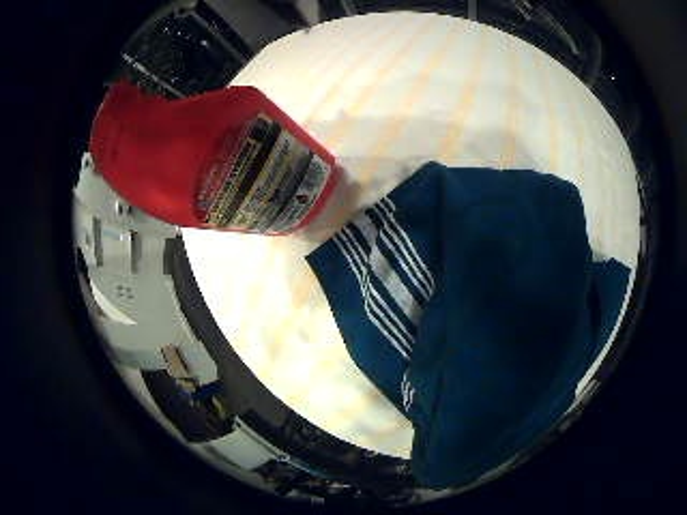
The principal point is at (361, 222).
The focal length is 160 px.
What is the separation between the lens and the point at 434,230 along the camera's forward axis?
4.92 inches

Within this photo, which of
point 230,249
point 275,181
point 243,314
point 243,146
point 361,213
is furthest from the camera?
point 230,249

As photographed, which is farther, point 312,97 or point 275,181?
point 312,97

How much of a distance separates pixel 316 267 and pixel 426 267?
10.6 centimetres

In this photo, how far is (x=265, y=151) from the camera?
87 millimetres

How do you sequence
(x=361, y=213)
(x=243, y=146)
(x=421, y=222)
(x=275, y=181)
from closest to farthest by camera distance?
(x=243, y=146), (x=275, y=181), (x=421, y=222), (x=361, y=213)

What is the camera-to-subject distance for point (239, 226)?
105 millimetres

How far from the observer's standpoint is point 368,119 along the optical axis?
187 millimetres

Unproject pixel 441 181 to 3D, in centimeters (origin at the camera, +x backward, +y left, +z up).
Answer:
(-12.3, -6.2, 2.7)

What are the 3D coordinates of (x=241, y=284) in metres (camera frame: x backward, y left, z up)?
(-0.196, 0.189, -0.107)

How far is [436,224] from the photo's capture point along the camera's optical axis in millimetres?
125

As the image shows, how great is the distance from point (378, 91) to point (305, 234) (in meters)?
0.217

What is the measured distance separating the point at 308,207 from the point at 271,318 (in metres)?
0.161

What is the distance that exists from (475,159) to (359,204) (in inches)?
5.10

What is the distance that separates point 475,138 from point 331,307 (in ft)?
0.764

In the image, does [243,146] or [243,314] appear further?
[243,314]

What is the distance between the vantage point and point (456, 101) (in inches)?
6.26

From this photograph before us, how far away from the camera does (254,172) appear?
88 millimetres

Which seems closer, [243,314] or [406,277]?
[406,277]

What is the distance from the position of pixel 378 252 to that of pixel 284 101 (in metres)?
0.332

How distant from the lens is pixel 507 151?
13.1cm

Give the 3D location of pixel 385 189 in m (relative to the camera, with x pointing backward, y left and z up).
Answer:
(-0.161, -0.020, 0.025)

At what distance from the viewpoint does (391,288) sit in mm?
128
